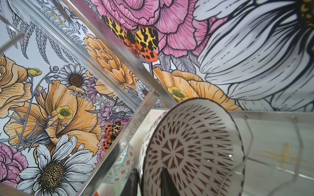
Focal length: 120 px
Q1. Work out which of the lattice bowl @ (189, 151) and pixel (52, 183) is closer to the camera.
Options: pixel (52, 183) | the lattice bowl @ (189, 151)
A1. the lattice bowl @ (189, 151)

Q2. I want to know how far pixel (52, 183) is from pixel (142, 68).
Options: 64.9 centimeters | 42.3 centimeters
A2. 64.9 centimeters

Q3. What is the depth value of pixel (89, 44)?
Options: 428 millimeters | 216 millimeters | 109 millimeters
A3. 428 millimeters

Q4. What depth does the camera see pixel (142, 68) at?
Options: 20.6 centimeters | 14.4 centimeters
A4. 14.4 centimeters

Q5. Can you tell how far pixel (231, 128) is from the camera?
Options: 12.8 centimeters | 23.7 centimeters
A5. 12.8 centimeters

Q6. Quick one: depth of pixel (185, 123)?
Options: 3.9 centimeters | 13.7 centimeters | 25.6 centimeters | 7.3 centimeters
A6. 13.7 centimeters

